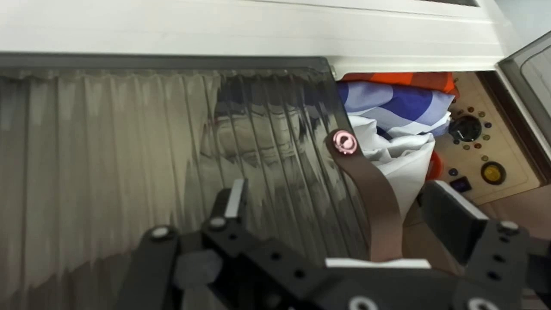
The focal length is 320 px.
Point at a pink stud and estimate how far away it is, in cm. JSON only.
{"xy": [345, 142], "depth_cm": 17.9}
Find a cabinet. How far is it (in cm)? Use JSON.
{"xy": [193, 28], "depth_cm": 18.4}
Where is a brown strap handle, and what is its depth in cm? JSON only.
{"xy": [383, 206], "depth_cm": 16.9}
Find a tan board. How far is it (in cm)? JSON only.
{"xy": [516, 148], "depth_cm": 28.2}
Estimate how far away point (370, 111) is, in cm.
30.3
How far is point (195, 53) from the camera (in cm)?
17.8
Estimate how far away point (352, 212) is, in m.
0.170
